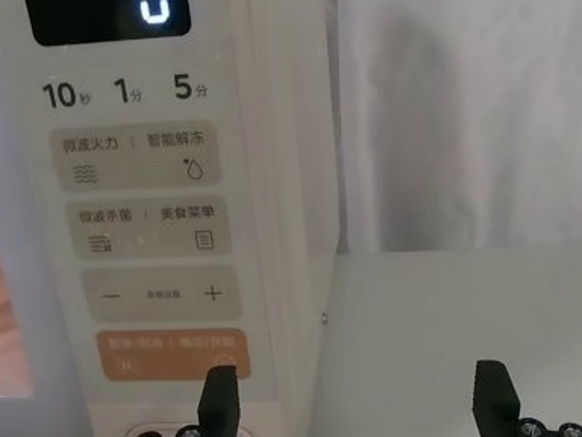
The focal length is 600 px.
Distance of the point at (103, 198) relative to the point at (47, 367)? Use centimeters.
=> Approx. 8.1 centimeters
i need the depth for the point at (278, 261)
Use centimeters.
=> Approx. 22.9 centimeters
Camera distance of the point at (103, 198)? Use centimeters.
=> Approx. 21.5 centimeters
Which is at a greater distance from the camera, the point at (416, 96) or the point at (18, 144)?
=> The point at (416, 96)
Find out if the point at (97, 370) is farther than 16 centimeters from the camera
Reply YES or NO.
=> YES
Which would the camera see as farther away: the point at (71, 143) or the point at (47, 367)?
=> The point at (47, 367)
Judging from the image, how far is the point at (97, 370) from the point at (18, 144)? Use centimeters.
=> Approx. 9.4 centimeters
